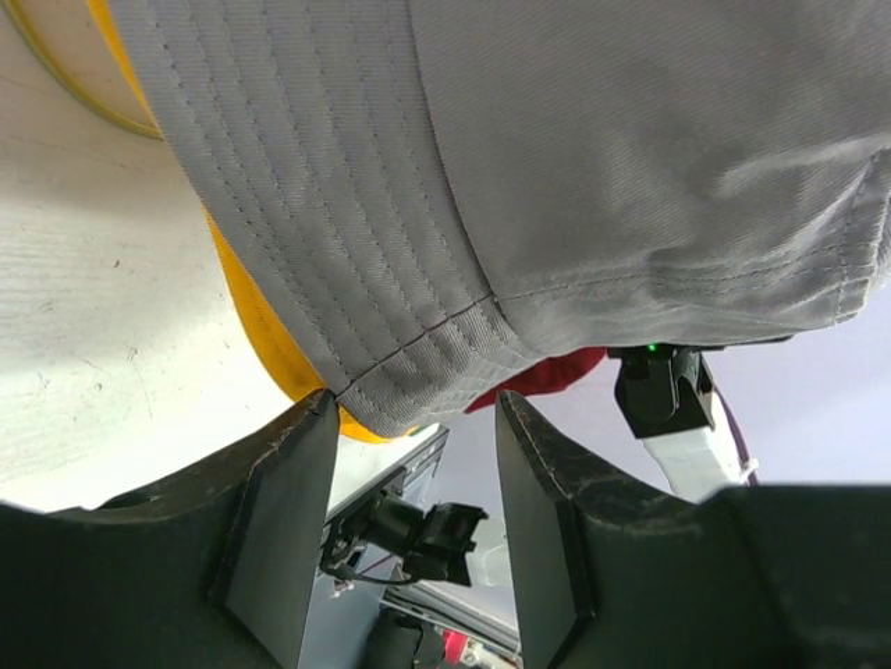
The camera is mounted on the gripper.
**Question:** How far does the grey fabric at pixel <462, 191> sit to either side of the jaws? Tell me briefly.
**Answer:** 1.1 cm to the right.

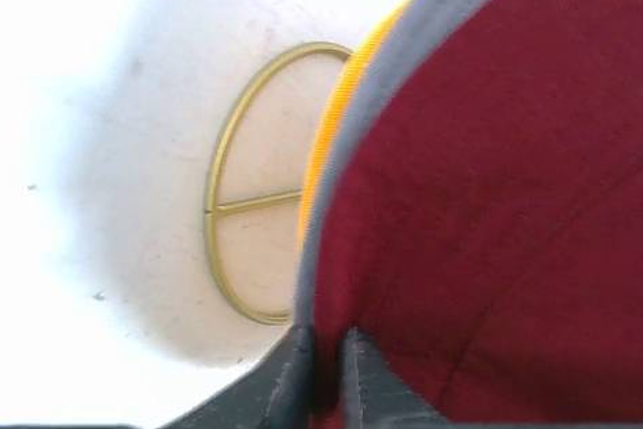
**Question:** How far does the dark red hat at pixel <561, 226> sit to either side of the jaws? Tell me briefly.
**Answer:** 6.6 cm to the right.

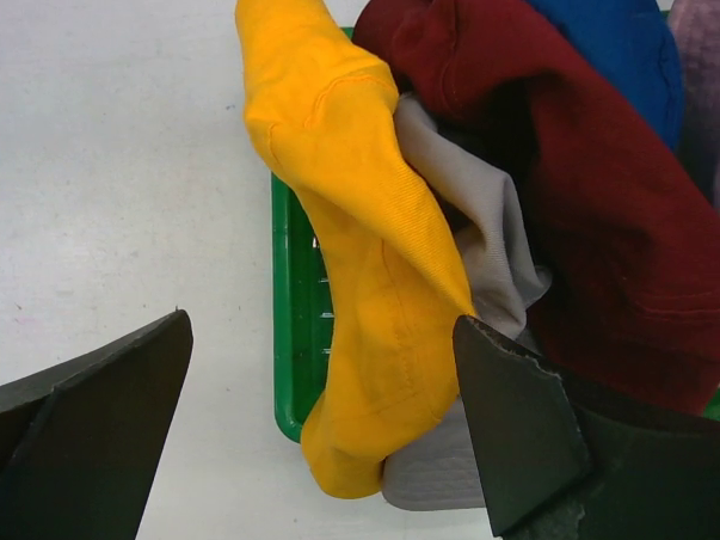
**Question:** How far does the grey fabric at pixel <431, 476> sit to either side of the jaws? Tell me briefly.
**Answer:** 5.0 cm to the right.

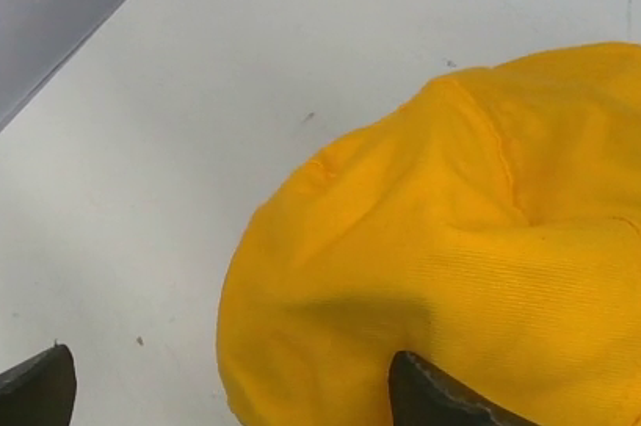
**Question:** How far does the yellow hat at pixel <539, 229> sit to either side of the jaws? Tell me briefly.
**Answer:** 7.1 cm to the right.

